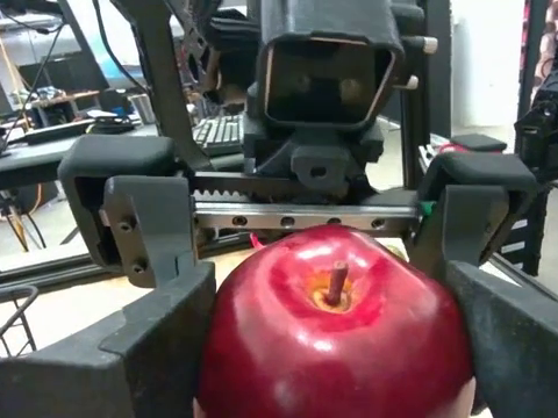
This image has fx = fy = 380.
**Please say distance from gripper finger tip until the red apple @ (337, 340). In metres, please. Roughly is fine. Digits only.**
0.03

